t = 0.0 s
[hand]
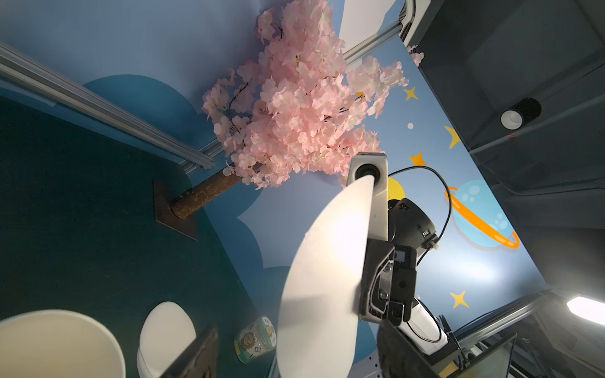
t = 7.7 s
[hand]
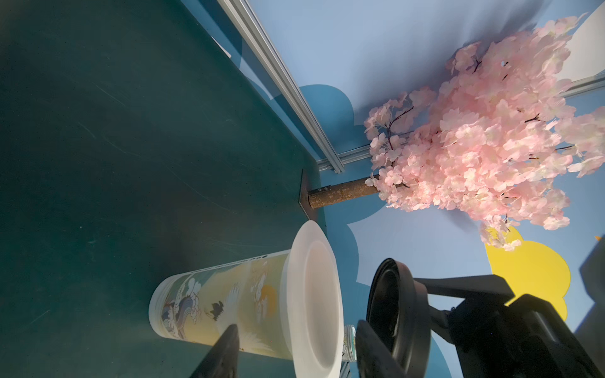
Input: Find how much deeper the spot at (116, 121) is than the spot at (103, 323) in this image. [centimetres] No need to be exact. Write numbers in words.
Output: three centimetres
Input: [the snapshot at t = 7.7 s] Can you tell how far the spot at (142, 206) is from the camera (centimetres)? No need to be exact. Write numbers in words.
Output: twenty-one centimetres
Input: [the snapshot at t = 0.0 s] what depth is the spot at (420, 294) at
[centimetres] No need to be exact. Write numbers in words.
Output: seventy-two centimetres
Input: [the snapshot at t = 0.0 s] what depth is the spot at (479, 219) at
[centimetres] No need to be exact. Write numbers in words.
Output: seventy-three centimetres
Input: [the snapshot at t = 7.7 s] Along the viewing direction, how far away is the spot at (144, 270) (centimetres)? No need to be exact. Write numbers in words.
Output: twenty centimetres
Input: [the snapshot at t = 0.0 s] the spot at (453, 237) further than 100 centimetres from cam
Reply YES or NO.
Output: NO
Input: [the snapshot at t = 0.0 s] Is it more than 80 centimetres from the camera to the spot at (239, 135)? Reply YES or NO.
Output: NO
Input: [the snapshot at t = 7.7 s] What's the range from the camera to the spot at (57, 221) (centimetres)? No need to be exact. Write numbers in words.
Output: sixteen centimetres
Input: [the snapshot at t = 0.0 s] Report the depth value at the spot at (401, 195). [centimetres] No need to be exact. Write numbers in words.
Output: seventy-four centimetres
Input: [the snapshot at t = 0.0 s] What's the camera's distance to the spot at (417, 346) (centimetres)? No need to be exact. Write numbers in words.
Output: thirty-eight centimetres
